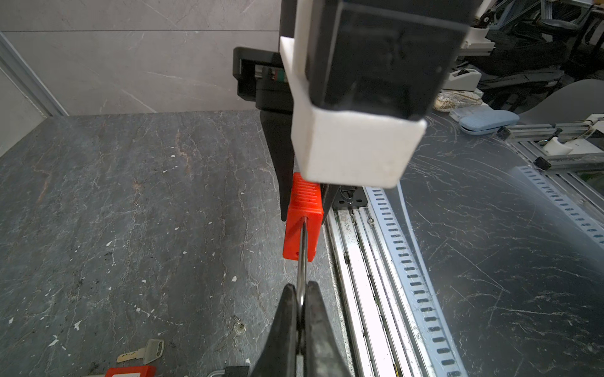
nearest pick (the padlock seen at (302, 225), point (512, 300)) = the padlock seen at (302, 225)
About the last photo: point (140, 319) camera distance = 11.3 in
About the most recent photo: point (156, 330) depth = 11.0 in
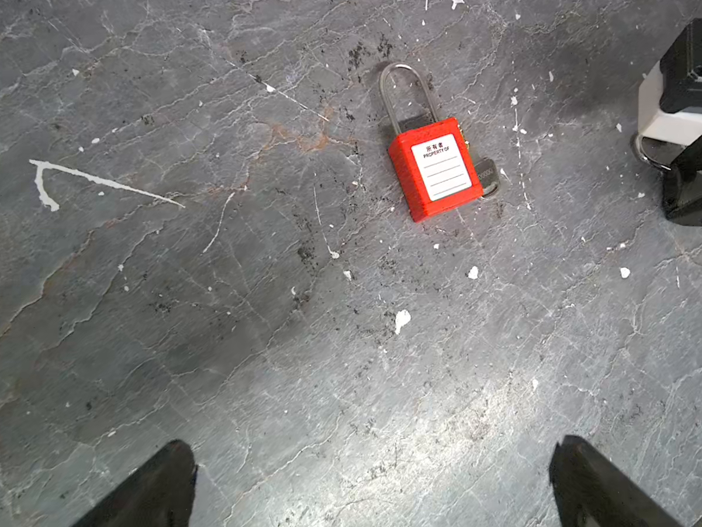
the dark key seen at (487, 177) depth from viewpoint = 9.3 in
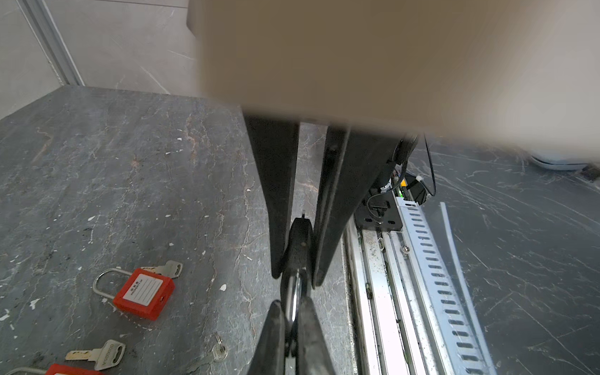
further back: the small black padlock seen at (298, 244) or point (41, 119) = point (41, 119)
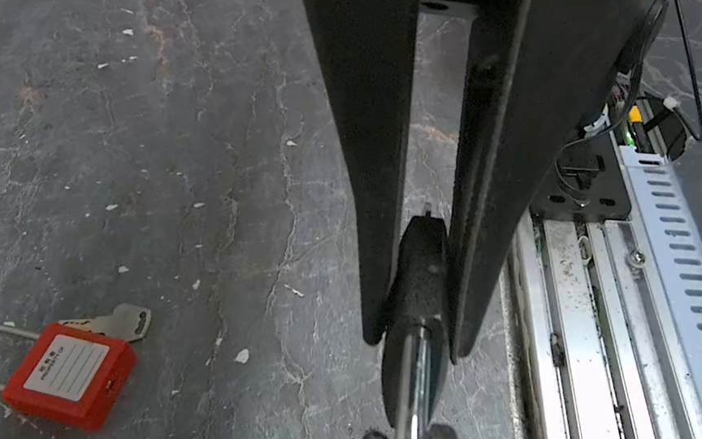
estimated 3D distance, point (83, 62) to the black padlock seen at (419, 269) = 18.1 in
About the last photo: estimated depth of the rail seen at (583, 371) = 12.2 in
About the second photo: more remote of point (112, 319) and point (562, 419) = point (562, 419)
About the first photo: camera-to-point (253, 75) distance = 4.9 in
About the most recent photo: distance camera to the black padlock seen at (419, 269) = 4.5 in
